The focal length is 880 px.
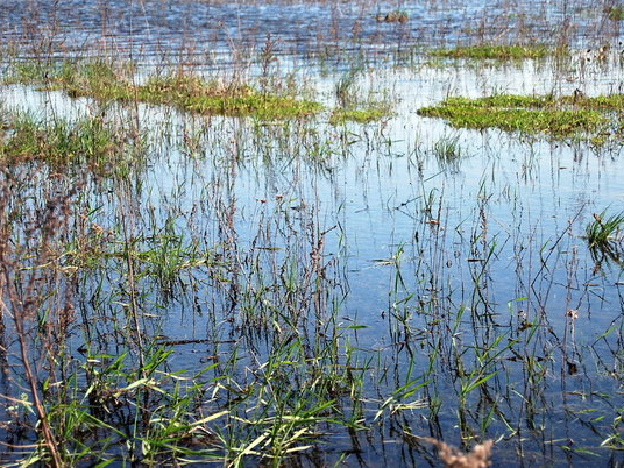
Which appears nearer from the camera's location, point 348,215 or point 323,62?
point 348,215

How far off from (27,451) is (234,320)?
1.90m

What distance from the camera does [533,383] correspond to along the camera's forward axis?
5100 millimetres

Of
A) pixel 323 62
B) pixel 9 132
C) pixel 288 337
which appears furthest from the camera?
pixel 323 62

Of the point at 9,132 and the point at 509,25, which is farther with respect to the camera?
the point at 509,25

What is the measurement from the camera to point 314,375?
5.15 metres

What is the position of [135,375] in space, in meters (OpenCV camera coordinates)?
(-1.03, 0.82, 5.15)

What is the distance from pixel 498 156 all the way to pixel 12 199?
5.62 meters

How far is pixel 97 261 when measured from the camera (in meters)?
6.88

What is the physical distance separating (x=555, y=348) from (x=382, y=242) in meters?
2.40

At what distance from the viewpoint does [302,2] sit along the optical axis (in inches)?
1476

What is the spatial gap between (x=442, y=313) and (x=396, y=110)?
796cm

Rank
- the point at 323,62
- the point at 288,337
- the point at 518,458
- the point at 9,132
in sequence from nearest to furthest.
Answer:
the point at 518,458 < the point at 288,337 < the point at 9,132 < the point at 323,62

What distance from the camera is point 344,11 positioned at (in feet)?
110

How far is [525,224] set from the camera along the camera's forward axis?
8.04 meters

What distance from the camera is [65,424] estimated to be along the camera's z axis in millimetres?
4592

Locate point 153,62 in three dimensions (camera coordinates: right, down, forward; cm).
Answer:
(-343, -370, 1904)

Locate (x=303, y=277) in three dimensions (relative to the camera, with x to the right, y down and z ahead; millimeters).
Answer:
(-65, 323, 6554)

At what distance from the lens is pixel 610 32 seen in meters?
22.9

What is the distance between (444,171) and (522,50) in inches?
408

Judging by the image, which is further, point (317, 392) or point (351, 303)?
point (351, 303)

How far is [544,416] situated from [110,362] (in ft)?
8.54

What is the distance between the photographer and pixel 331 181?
9.79 m
